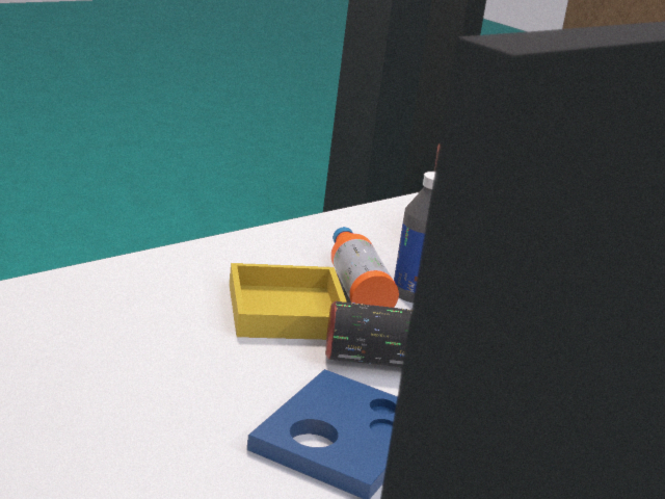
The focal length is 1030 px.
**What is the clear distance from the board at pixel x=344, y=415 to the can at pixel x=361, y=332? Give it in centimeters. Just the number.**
3.1

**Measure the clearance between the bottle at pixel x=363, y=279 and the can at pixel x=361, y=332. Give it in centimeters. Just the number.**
6.4

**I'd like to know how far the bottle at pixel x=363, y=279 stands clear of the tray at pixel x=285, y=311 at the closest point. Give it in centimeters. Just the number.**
0.5

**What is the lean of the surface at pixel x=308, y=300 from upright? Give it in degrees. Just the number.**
90

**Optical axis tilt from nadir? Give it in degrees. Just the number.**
67

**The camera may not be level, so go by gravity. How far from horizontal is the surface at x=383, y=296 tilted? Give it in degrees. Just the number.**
90

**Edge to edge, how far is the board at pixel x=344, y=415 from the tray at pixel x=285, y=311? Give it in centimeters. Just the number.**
9.6

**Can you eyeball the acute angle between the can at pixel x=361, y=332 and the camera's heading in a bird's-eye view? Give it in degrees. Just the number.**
88

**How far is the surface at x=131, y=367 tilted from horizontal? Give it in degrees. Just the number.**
0

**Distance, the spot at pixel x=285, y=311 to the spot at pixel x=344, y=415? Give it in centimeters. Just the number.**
25.1

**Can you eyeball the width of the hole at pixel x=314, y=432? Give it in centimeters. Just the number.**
4.8

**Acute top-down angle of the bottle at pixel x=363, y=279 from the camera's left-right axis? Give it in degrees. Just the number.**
78

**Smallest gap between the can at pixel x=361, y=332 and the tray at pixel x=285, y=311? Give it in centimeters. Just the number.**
0.4

